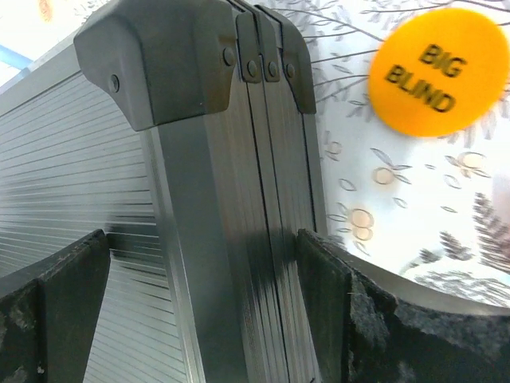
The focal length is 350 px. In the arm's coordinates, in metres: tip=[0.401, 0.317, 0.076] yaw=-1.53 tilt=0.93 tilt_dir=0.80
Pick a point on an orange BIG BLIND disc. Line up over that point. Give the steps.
Orange BIG BLIND disc: pixel (440, 72)
Where the gripper would land: (202, 237)
Gap right in the image ≈ 0.067 m
Gap up in the image ≈ 0.068 m
Image right, in the arm's axes = (cos(yaw), sin(yaw)) = (cos(-1.53), sin(-1.53)) = (0.041, -0.999)
Image up, in the arm's axes = (-sin(yaw), cos(yaw)) = (0.999, 0.041)
Move = gap right * image right + gap up * image up = 0.067 * (0.041, -0.999) + 0.068 * (0.999, 0.041) = (0.071, -0.064) m
Goal = tip + move = (0.401, 0.317) + (0.071, -0.064) = (0.472, 0.253) m
Length of the move = sqrt(0.071^2 + (-0.064)^2) = 0.096 m
Lined up to begin with (within 0.02 m)? 0.096 >= 0.02, so no
